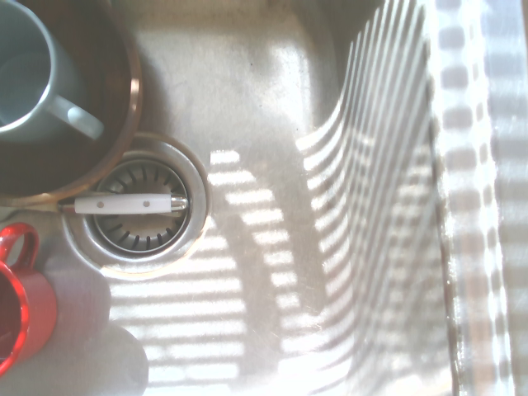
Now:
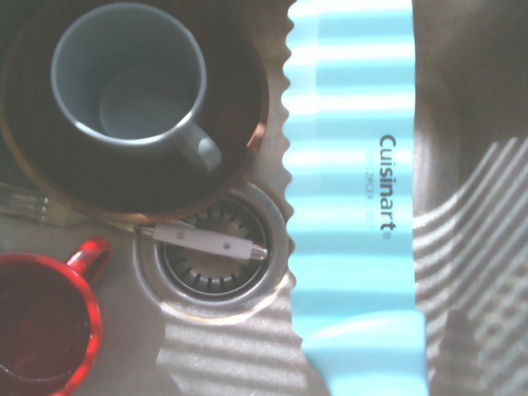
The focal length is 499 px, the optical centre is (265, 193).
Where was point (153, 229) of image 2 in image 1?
[74, 205]
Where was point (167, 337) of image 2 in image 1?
[114, 296]
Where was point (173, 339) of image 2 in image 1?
[119, 297]
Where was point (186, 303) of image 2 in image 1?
[123, 263]
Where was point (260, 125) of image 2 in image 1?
[133, 82]
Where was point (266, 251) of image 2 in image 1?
[185, 200]
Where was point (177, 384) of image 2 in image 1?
[132, 334]
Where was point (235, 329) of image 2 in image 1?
[172, 276]
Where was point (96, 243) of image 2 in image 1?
[13, 229]
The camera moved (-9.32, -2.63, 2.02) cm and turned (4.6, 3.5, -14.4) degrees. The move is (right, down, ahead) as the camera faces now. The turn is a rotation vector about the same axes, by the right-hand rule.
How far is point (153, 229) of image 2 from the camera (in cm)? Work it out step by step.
Same point in image 1: (74, 205)
Lens distortion: small
With the camera's turn undone = (74, 205) rotated by (-4.6, -3.5, 14.4) degrees = (36, 192)
Parallax in x = 36 - 153 = -117 px
Pixels from centre = 36 - 265 = -229 px
Depth = (focal length * move right - pixels from centre * move ahead) / parallax = (499 * (-9.32) - (-229) * 2.02) / (-117) = (-4650.68 - (-462.58)) / (-117) = -4188.1 / (-117) = 35.8 cm
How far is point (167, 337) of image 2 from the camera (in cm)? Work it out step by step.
Same point in image 1: (114, 296)
Lens distortion: small
With the camera's turn undone = (114, 296) rotated by (-4.6, -3.5, 14.4) degrees = (50, 294)
Parallax in x = 50 - 167 = -117 px
Pixels from centre = 50 - 265 = -215 px
Depth = (focal length * move right - pixels from centre * move ahead) / parallax = (499 * (-9.32) - (-215) * 2.02) / (-117) = (-4650.68 - (-434.3)) / (-117) = -4216.38 / (-117) = 36.0 cm
